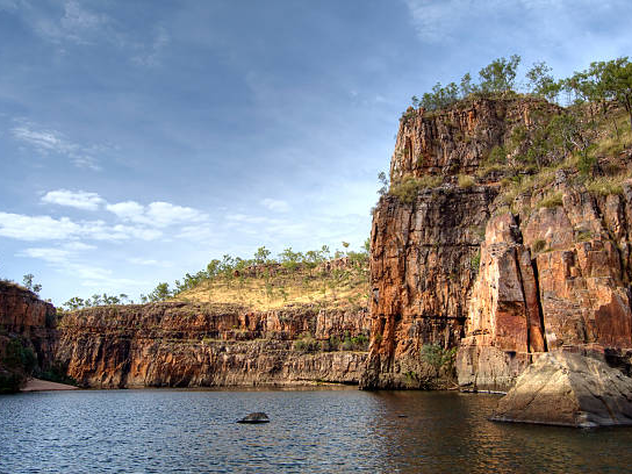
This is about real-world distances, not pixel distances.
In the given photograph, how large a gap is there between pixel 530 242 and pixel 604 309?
12880 millimetres

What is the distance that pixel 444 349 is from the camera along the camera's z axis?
69.1 meters

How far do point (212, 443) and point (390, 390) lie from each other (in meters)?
43.8

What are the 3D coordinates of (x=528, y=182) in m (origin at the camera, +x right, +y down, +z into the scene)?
(28.08, -7.15, 67.26)

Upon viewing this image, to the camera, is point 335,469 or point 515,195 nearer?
point 335,469

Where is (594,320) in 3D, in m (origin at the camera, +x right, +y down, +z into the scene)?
(25.89, 7.73, 47.28)

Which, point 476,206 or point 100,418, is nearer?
point 100,418

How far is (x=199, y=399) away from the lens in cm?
7061

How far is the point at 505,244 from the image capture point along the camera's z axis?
59.6 meters

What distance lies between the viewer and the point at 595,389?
31204 millimetres

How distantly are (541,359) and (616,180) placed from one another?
3084 cm

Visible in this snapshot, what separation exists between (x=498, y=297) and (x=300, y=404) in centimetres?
2470

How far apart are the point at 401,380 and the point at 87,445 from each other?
155ft

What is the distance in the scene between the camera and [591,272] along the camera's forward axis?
1951 inches

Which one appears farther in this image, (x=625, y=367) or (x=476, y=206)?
(x=476, y=206)

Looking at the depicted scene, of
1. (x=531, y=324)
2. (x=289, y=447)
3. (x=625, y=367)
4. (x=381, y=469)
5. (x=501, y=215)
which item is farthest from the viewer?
(x=501, y=215)

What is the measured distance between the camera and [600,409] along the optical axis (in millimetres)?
30312

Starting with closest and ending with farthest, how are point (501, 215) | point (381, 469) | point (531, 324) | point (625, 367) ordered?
point (381, 469) < point (625, 367) < point (531, 324) < point (501, 215)

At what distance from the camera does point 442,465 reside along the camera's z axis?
22.1 metres

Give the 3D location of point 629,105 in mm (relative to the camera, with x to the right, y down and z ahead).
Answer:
(42278, -17800, 68636)

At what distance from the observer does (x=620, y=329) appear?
46253 mm

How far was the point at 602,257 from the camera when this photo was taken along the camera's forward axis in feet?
163

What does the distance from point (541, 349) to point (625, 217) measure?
1569 cm
